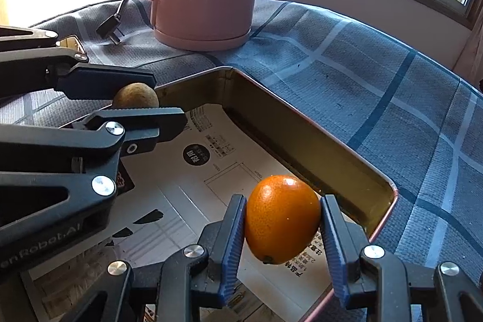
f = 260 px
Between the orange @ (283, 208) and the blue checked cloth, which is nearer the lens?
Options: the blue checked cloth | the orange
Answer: the orange
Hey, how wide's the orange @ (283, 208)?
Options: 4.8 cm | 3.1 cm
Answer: 3.1 cm
